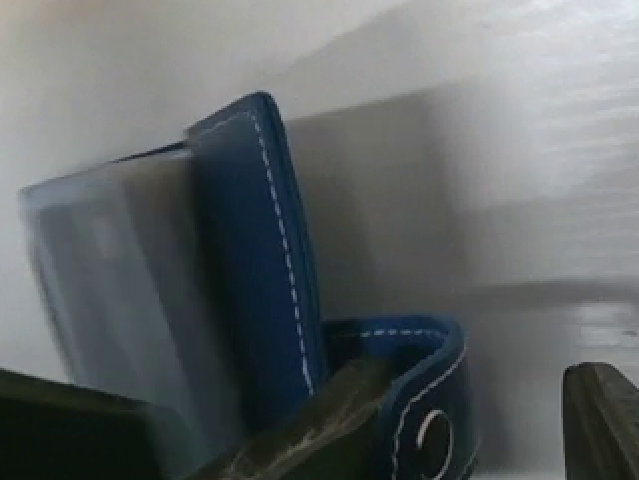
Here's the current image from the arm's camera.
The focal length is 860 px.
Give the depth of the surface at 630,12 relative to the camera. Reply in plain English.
From the viewpoint of this photo, the surface at 630,12 is 14.4 centimeters away.
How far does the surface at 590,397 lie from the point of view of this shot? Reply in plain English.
The surface at 590,397 appears at a camera distance of 11.4 centimeters.
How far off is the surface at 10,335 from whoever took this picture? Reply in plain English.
The surface at 10,335 is at a depth of 31.0 centimeters.
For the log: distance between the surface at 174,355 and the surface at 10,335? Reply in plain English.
The segment joining the surface at 174,355 and the surface at 10,335 has a length of 15.8 centimeters.
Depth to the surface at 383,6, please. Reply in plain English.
The surface at 383,6 sits 17.8 centimeters from the camera.
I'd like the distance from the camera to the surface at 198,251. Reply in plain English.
The surface at 198,251 is at a depth of 17.1 centimeters.
